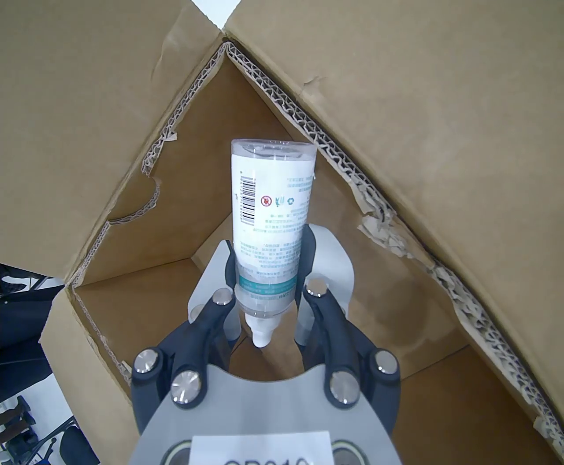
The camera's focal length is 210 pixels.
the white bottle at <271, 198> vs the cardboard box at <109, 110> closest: the white bottle
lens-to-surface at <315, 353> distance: 7.8 cm
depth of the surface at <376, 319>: 24.0 cm
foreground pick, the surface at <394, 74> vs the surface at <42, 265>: the surface at <394, 74>
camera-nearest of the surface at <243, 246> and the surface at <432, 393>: the surface at <243, 246>
